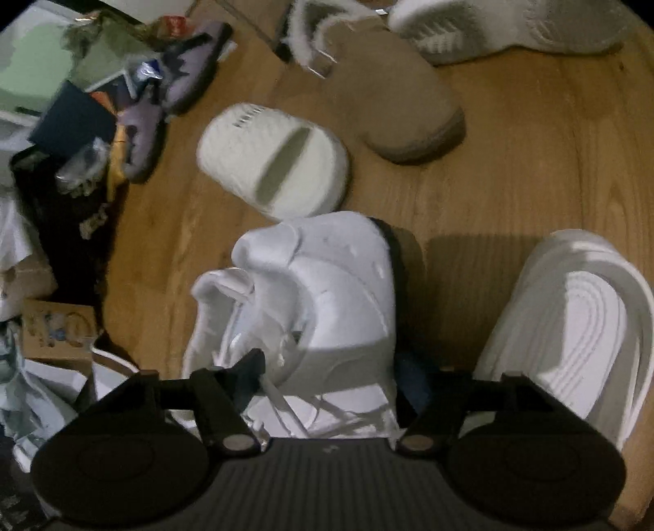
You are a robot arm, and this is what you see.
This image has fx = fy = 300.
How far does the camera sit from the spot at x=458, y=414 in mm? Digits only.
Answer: 66
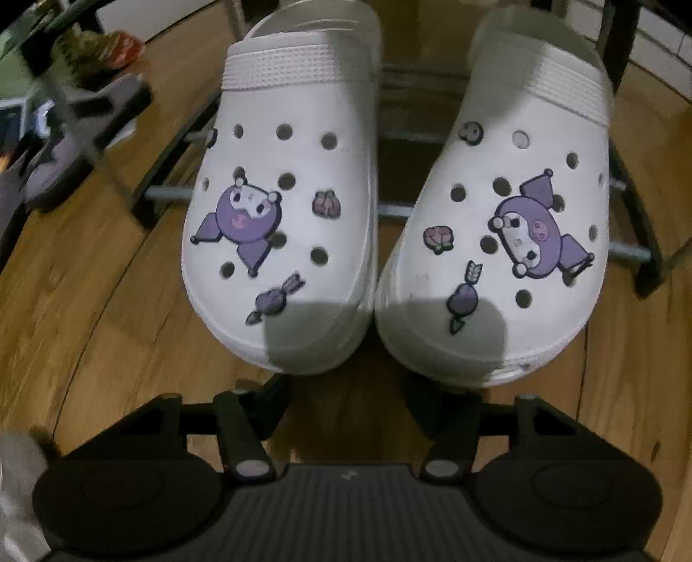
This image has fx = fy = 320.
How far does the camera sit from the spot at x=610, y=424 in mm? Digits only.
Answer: 129
